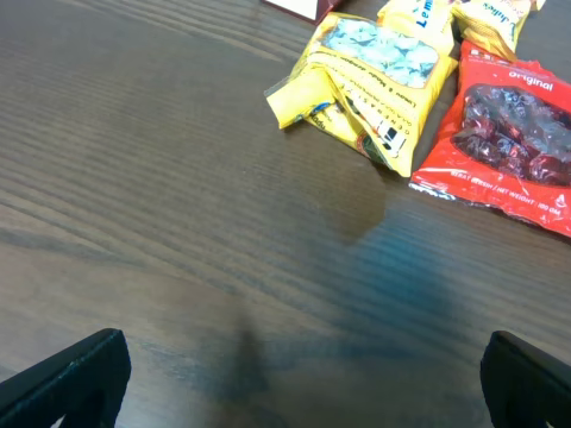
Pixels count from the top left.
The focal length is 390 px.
**Question:** Along the viewing direction, how far away is the spot at <465, 108>? A rough figure will do.
**Answer:** 0.25 m

**Question:** checking depth order, the spot at <356, 342> or the spot at <124, 65> nearer the camera?
**Answer:** the spot at <356, 342>

**Question:** What's the distance to the spot at <328, 101> from the camera position? A rough figure will do.
**Answer:** 0.23 m

**Question:** The spot at <356, 342> is how far from the spot at <124, 65>? A rough figure will do.
**Answer:** 0.24 m

**Question:** What distance is the spot at <202, 402> from the camera at? A rough figure will do.
**Answer:** 0.17 m

**Question:** The spot at <264, 126> or the spot at <36, 327>, farther from camera?
**Answer:** the spot at <264, 126>

**Question:** Please determine how far apart the spot at <202, 402> and the spot at <328, 101> are. A rough figure will do.
**Answer:** 0.17 m

